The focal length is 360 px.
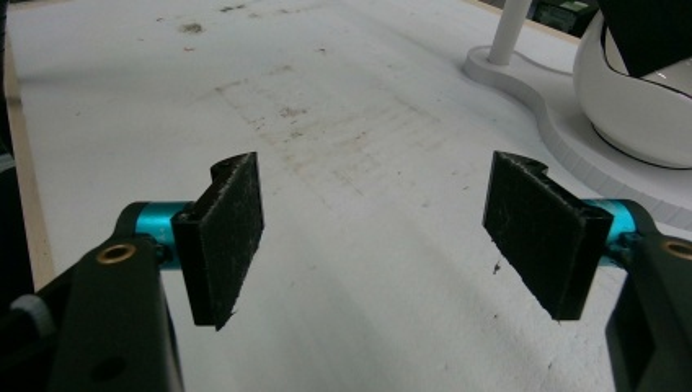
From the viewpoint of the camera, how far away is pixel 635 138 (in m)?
0.217

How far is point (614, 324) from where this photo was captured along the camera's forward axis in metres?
0.072

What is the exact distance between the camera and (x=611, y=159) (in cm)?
23.5

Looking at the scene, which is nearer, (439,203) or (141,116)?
(439,203)

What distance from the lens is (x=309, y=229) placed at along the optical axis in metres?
0.206

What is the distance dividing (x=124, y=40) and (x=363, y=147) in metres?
0.305

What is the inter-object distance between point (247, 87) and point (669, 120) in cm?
29.6

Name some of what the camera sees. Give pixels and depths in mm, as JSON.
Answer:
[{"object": "bowl", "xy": [645, 115], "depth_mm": 202}]

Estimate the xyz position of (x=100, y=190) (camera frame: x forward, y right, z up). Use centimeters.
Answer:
(22.4, -15.6, 0.3)

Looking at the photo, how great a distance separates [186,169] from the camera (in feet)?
0.785

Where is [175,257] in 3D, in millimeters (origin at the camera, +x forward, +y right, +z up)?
(80, -39, -14)

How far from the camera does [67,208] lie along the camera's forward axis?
21.3 centimetres

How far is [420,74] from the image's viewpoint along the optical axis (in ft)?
1.100

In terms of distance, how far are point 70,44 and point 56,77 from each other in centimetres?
7.2

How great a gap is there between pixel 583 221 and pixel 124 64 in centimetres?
39.5

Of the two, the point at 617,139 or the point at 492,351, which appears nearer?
the point at 492,351

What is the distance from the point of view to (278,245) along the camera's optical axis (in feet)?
0.648

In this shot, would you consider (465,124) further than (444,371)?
Yes
